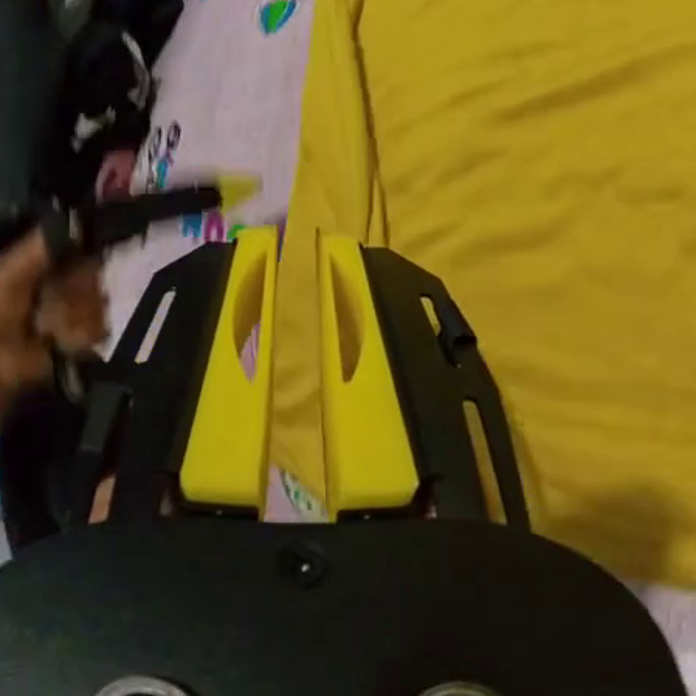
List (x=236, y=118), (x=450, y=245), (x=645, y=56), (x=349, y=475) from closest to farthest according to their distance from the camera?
(x=349, y=475), (x=645, y=56), (x=450, y=245), (x=236, y=118)

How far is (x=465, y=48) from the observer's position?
18.6 centimetres

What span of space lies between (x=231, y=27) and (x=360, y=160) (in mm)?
326

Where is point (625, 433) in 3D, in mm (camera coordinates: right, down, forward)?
(103, 37, 150)

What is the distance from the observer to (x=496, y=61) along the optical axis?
17.5 centimetres

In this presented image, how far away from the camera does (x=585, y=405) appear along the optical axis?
0.161 meters

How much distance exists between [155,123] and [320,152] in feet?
1.468

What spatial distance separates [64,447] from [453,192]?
0.362 m

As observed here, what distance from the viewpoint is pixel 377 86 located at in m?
0.232

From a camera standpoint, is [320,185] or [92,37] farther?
[92,37]

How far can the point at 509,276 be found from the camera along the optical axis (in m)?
0.183

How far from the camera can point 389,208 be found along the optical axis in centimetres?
23.0

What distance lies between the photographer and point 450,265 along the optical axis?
0.203 meters

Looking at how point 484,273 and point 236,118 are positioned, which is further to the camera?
point 236,118

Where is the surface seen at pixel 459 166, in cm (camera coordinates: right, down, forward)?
(5.6, -8.5, 19.6)

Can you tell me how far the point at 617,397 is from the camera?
0.499 feet

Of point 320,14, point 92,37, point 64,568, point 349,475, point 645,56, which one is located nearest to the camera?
point 64,568

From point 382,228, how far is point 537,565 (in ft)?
0.660

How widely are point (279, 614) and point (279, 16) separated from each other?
44.2cm

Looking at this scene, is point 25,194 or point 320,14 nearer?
point 320,14

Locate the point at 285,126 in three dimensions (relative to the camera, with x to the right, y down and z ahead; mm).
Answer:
(-48, -173, 310)

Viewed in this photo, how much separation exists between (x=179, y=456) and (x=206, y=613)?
0.027 meters

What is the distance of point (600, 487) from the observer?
0.156 metres
